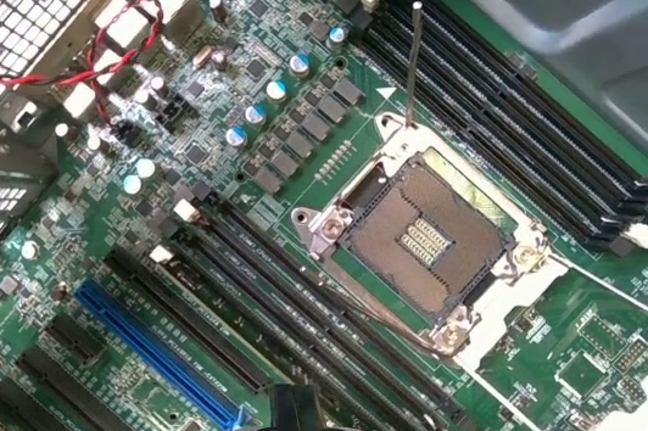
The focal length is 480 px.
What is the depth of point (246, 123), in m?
0.214
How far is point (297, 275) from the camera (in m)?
0.209
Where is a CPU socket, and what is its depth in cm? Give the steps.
Position in the image: (423, 238)
Edge pixels: (373, 195), (475, 285)
Span in the image = √((475 − 373)² + (285 − 195)²) = 136 px
Real span ≈ 6.0 cm
Distance from the camera = focal length × real span / span in the image = 480 × 6.0 / 136 = 21.2 cm
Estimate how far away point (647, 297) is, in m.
0.209
